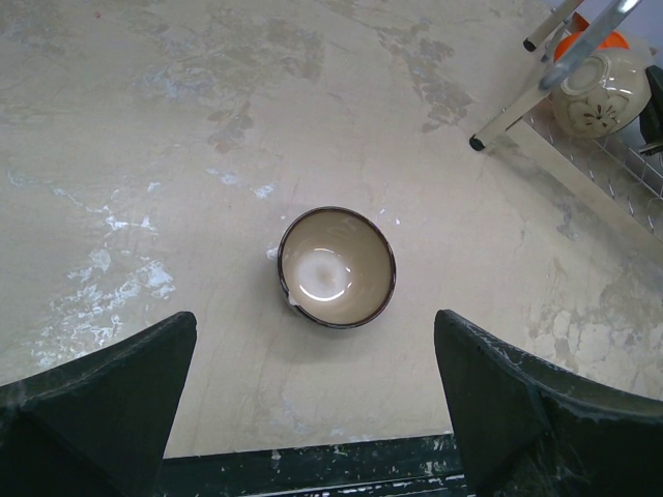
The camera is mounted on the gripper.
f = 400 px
Operator: What's the camera's distance to the tan bowl at x=337, y=264?
Robot: 41.1cm
Operator: sideways move needed to align with the tan bowl at x=337, y=264?
Robot: 1.0cm to the right
